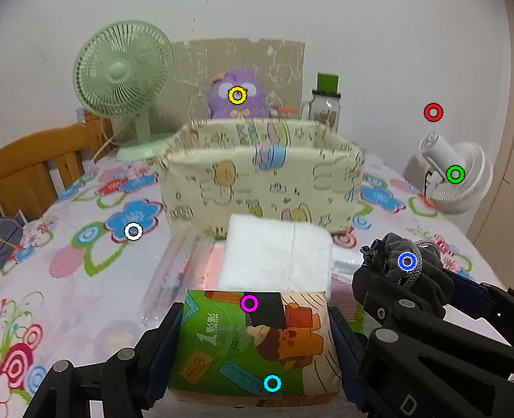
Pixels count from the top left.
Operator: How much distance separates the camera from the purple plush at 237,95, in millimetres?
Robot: About 531 mm.
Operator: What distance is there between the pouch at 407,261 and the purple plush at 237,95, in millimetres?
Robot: About 537 mm.
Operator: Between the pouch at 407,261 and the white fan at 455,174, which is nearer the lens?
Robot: The pouch.
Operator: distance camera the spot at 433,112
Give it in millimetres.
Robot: About 668 mm.
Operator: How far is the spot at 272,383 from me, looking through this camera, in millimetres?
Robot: About 74 mm.
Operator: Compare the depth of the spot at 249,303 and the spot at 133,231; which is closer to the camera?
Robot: The spot at 249,303.
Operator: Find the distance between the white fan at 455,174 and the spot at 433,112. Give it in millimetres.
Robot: About 260 mm.
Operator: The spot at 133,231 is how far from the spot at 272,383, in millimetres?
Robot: About 250 mm.
